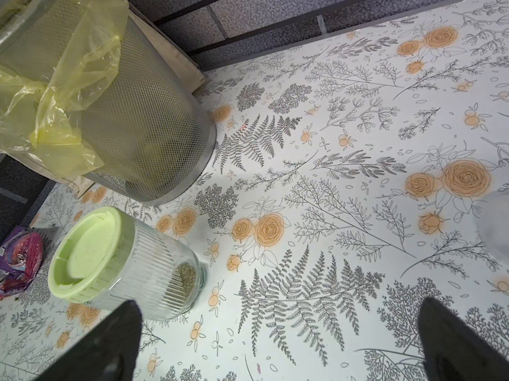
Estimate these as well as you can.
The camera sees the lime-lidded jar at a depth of 24.8 centimetres.
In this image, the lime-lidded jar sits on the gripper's left.
